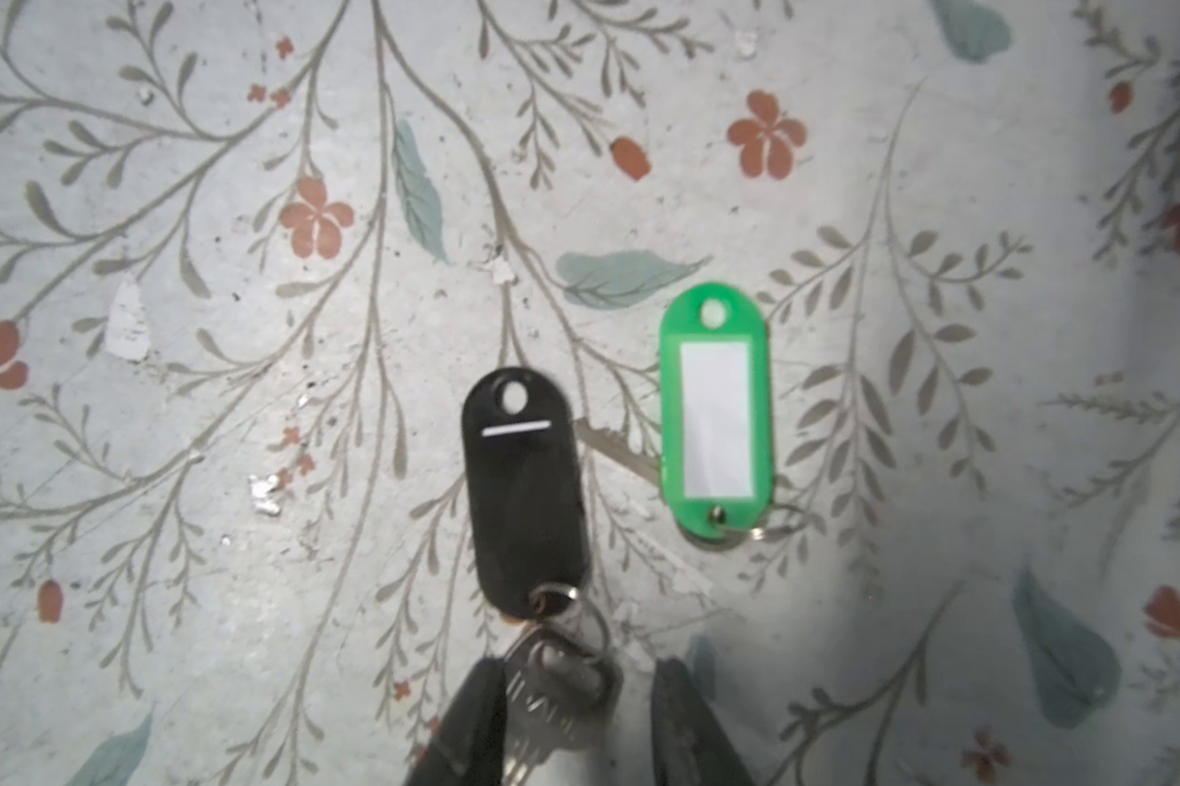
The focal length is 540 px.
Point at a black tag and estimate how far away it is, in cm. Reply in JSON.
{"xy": [522, 451], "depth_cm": 11.1}
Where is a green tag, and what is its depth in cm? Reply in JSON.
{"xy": [714, 355], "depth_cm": 11.2}
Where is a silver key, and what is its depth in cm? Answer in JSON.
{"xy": [559, 679], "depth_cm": 11.4}
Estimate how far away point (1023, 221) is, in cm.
11.5
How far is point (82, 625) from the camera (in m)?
0.11
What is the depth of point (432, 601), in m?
0.11
